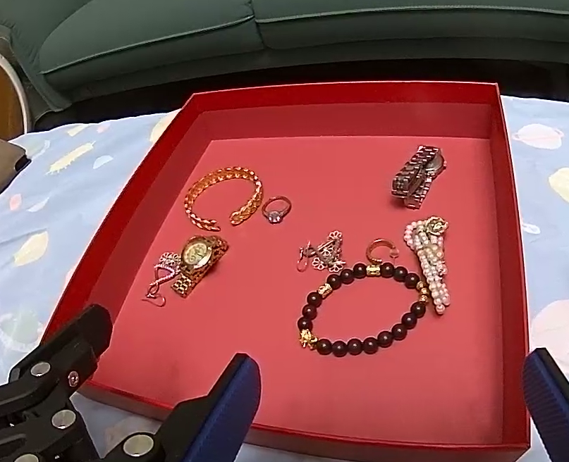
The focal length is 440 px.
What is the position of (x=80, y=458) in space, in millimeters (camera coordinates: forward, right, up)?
(90, -55, -55)

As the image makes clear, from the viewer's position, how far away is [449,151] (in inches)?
11.71

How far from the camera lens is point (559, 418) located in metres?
0.072

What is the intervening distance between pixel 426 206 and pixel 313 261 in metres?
0.081

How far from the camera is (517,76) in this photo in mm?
926

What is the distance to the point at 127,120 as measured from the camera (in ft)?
1.488

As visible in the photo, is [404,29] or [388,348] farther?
[404,29]

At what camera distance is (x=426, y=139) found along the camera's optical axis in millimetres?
311

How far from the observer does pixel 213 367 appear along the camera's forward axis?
0.759ft

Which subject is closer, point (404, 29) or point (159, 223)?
point (159, 223)

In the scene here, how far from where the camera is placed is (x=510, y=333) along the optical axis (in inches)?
7.19

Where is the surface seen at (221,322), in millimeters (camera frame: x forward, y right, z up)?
(250, -38, -53)

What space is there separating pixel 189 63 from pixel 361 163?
0.815 m

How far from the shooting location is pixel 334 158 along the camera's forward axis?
0.321 meters

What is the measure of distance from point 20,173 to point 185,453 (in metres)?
0.511

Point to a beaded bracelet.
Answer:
(364, 310)

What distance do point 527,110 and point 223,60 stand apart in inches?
31.72

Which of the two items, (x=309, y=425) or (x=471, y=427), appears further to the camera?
(x=309, y=425)
